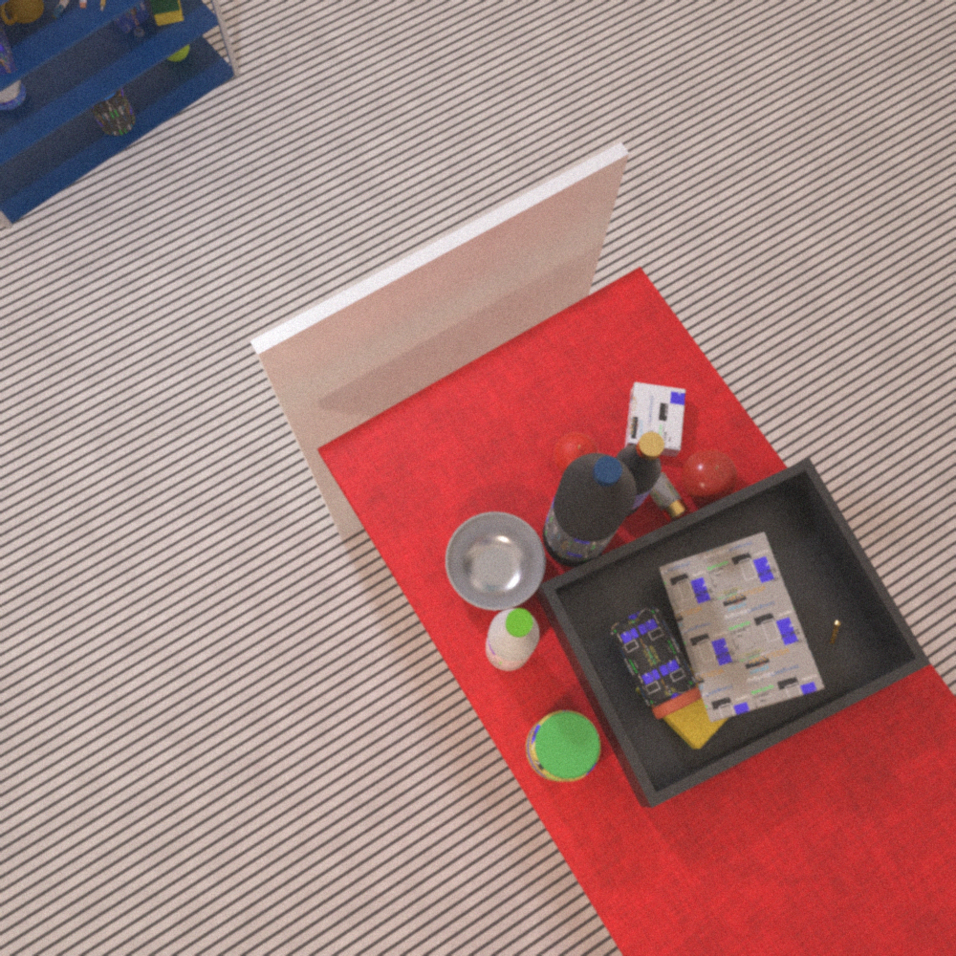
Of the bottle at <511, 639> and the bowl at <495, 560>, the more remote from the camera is the bowl.
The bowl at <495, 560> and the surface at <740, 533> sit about 0.3 m from each other.
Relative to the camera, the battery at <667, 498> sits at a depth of 1.4 m.
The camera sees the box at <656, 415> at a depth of 1.4 m.
